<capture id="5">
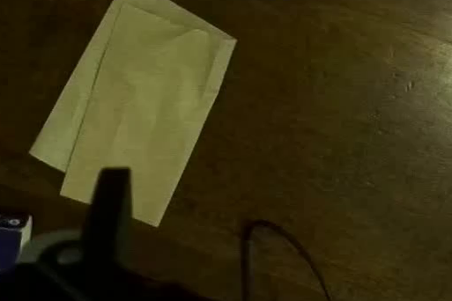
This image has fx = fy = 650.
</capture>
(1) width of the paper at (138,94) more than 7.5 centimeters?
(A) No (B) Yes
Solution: B
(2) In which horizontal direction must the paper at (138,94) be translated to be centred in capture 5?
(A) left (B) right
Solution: B
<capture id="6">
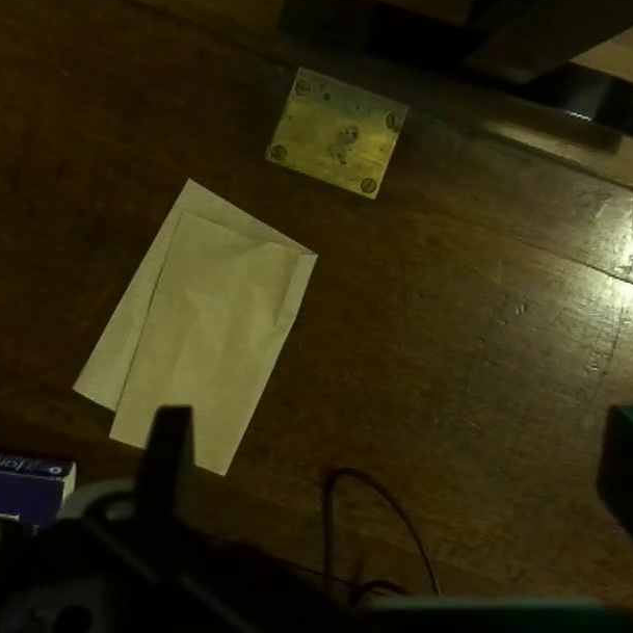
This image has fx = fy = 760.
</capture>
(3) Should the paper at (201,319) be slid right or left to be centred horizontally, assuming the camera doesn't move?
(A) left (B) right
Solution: B
